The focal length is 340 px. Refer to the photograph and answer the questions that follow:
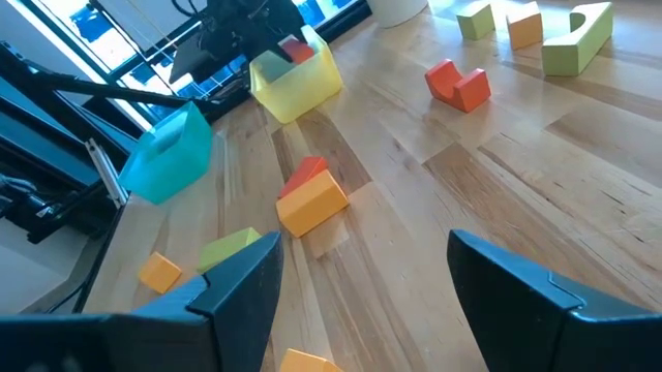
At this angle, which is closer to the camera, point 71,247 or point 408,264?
point 408,264

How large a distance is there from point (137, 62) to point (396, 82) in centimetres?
365.0

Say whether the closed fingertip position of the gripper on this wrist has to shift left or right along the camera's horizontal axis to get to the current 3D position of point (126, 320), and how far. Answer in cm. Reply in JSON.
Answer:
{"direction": "left", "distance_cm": 3.5}

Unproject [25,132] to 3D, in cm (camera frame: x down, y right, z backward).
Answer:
(-36.2, -208.1, -221.7)

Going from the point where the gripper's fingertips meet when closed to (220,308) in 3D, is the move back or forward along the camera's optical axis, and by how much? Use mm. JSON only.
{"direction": "back", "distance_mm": 47}

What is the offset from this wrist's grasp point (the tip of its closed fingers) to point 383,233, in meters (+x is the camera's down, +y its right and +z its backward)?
(0.019, 0.028, -0.166)

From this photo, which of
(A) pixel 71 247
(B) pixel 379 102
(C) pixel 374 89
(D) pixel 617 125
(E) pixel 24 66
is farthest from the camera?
(A) pixel 71 247

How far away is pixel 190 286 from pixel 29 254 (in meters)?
3.370

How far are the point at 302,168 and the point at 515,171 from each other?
212 millimetres

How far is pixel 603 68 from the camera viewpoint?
0.916ft

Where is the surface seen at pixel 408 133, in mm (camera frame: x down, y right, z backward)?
(-55, 74, -349)

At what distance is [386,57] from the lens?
50.2 cm

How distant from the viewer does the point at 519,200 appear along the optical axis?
0.235 m

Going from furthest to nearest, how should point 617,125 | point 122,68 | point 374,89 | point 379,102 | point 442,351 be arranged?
1. point 122,68
2. point 374,89
3. point 379,102
4. point 617,125
5. point 442,351

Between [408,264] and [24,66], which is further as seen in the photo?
[24,66]

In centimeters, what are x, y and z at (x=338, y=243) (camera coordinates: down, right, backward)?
(4.9, 0.2, -29.2)

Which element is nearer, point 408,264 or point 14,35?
point 408,264

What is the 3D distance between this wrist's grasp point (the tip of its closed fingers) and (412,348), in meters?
0.128

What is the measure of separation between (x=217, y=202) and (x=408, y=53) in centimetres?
33.7

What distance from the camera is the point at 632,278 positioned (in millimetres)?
173

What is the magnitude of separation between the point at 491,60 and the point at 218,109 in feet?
1.744

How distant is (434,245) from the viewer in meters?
0.243

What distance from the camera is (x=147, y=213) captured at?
1.786ft

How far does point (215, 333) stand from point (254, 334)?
0.88 inches

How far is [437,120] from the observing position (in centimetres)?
34.1

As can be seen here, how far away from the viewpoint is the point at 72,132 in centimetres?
63.8

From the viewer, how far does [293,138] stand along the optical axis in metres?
0.470
